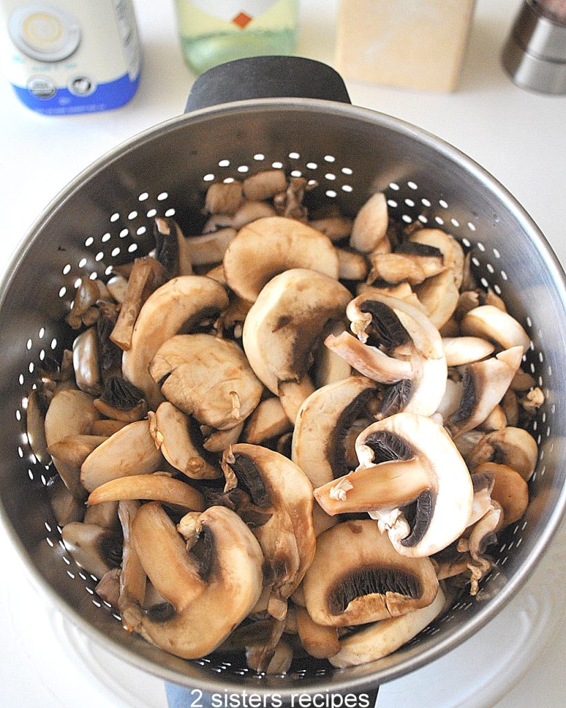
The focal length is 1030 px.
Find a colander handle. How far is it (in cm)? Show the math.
Position in the image: (267, 81)
Endpoints: (192, 87), (340, 77)
Apparent span = √((340 - 192)² + (87 - 77)²) = 148 px
Actual span ≈ 6.0 cm
Depth = focal length · actual span / apparent span = 1030 · 6.0 / 148 = 41.8 cm
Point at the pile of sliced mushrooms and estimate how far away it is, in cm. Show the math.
Position in the image: (286, 429)
Endpoints: (52, 506), (527, 347)
Apparent span = √((527 - 52)² + (506 - 347)²) = 501 px
Actual span ≈ 19.1 cm
Depth = focal length · actual span / apparent span = 1030 · 19.1 / 501 = 39.3 cm
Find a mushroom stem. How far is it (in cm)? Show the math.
Position in the image: (374, 488)
Endpoints: (317, 500), (429, 475)
Apparent span = √((429 - 317)² + (500 - 475)²) = 115 px
Actual span ≈ 4.1 cm
Depth = focal length · actual span / apparent span = 1030 · 4.1 / 115 = 36.7 cm
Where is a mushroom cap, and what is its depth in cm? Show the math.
Position in the image: (440, 471)
Endpoints: (396, 415), (447, 545)
Apparent span = √((447 - 396)² + (545 - 415)²) = 140 px
Actual span ≈ 4.9 cm
Depth = focal length · actual span / apparent span = 1030 · 4.9 / 140 = 36.0 cm
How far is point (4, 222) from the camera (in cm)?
51.4
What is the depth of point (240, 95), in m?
0.413
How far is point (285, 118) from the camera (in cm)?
40.8
